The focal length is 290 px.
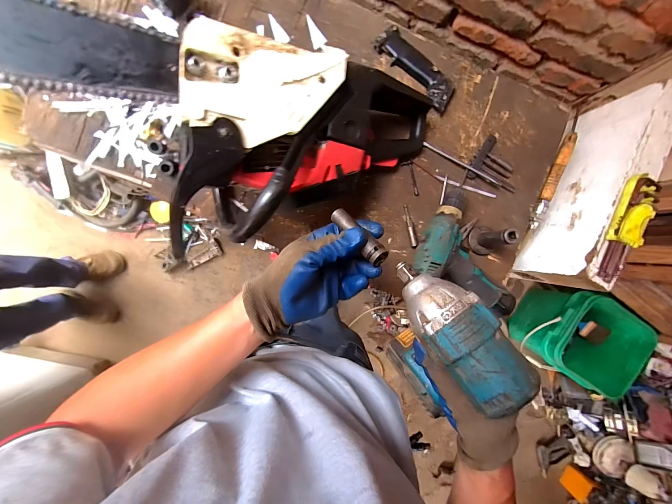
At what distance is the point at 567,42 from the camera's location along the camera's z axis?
0.654 meters

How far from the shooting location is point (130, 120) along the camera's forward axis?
51.8 centimetres

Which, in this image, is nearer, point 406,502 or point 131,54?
point 406,502

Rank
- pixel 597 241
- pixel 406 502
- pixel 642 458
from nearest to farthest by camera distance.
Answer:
pixel 406 502 < pixel 597 241 < pixel 642 458

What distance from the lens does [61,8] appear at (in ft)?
0.909

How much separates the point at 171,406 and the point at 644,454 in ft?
6.128

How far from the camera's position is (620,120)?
528mm

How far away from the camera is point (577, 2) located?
568 mm

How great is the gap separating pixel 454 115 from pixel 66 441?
68.5 centimetres

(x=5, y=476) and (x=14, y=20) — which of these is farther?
(x=14, y=20)

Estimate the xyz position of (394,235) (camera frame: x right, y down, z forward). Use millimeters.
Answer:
(110, -31, 552)

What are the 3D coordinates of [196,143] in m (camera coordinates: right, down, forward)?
(-0.148, -0.114, 0.311)

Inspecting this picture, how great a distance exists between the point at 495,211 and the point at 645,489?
143.3 centimetres

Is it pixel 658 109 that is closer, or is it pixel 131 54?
pixel 131 54

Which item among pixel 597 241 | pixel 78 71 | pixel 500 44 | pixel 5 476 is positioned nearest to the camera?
pixel 5 476

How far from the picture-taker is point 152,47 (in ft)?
1.009

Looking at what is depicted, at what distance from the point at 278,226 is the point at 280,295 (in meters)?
0.260

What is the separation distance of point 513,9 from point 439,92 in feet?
0.974

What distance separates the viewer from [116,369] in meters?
0.289

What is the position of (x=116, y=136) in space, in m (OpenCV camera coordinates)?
(-0.387, -0.203, 0.517)

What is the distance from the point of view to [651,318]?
1.030 meters

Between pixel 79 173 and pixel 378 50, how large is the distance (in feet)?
4.148

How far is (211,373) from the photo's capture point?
1.009 feet
